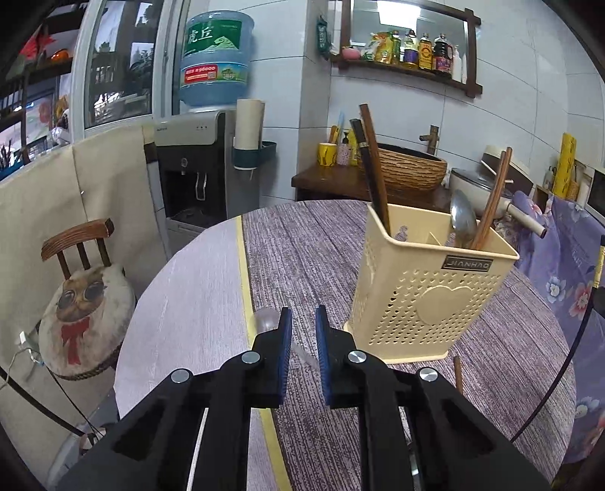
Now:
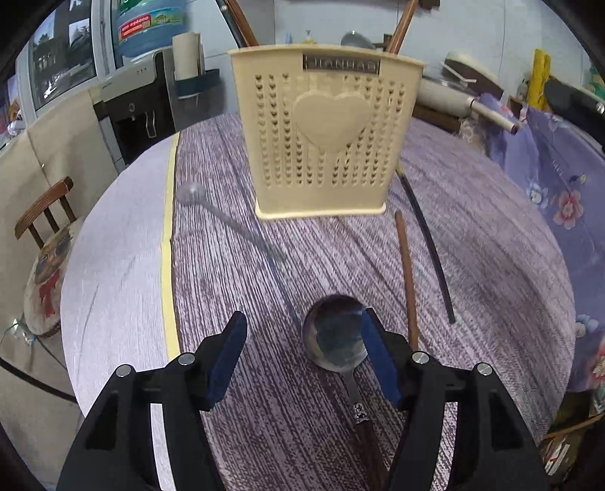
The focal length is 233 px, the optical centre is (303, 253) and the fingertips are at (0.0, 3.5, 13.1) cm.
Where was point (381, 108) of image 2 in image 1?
[477, 294]
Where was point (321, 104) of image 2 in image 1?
[441, 293]
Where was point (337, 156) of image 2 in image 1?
[432, 327]
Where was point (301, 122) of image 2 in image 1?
[420, 306]
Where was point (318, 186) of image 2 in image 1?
[408, 344]
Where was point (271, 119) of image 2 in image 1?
[398, 303]
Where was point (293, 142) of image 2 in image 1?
[406, 318]
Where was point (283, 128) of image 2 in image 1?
[404, 309]
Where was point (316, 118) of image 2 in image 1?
[433, 304]
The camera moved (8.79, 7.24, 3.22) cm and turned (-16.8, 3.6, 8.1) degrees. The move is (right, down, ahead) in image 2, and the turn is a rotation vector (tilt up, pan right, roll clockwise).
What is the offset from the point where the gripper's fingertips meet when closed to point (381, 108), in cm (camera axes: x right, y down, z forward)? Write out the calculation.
Match in image 1: (477, 294)
Lens distortion: too large to triangulate
Depth by eye ≈ 14.0 cm
Right of the camera ≈ 5.8 cm
Down from the camera ≈ -10.7 cm
From the fingertips = (right, down, depth) - fingertips = (5.8, -10.7, 14.0) - (0.0, 3.5, 13.1) = (5.8, -14.2, 0.9) cm
Is that point where the fingertips would close? no
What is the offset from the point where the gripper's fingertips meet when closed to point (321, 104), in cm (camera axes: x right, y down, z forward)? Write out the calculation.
Match in image 1: (441, 293)
Lens distortion: too large to triangulate
Depth by eye ≈ 13.6 cm
Right of the camera ≈ 1.2 cm
Down from the camera ≈ -10.3 cm
From the fingertips = (right, down, depth) - fingertips = (1.2, -10.3, 13.6) - (0.0, 3.5, 13.1) = (1.2, -13.8, 0.5) cm
Is that point where the fingertips would close? no
